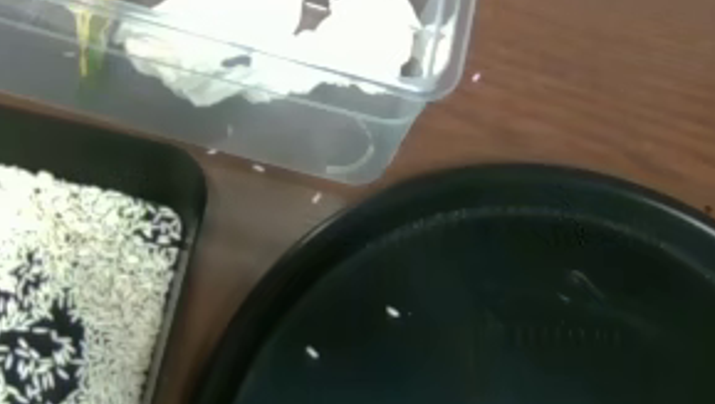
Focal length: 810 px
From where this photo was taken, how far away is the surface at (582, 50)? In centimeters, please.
about 50.4 cm
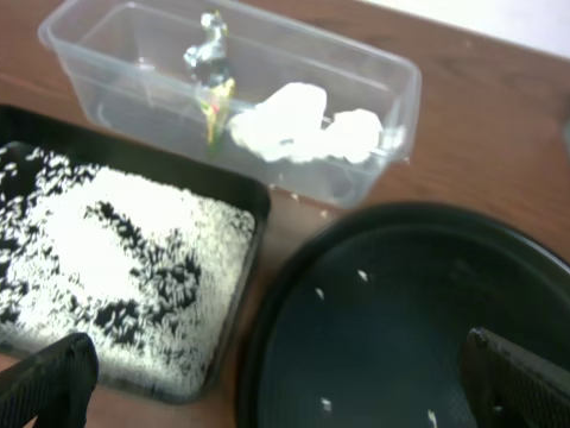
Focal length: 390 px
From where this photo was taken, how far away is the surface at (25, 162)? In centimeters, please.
about 34.9 cm
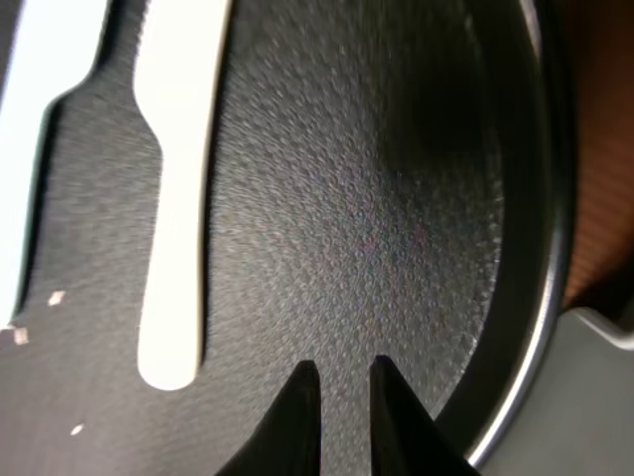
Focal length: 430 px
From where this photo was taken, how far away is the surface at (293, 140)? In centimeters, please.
about 13.6 cm
